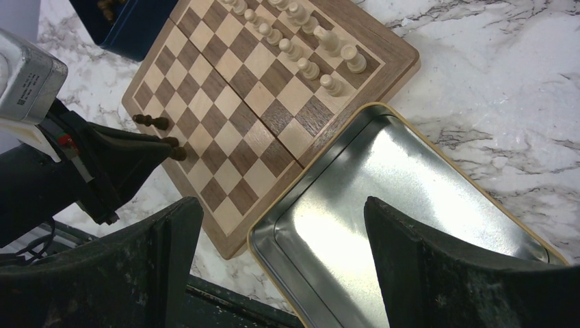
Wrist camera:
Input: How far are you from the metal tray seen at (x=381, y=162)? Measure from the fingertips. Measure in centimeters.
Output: ~16.0 centimeters.
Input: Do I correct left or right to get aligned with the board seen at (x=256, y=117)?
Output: Left.
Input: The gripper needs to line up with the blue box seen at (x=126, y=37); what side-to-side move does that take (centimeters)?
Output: 22.3 centimeters to the left.
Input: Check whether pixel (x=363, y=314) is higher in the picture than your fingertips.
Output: No.
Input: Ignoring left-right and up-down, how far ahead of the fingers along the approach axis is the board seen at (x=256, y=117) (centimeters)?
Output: ~16.4 centimeters.
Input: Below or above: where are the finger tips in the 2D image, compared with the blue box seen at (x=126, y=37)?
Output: Below.
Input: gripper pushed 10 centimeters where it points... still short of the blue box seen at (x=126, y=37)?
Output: Yes.
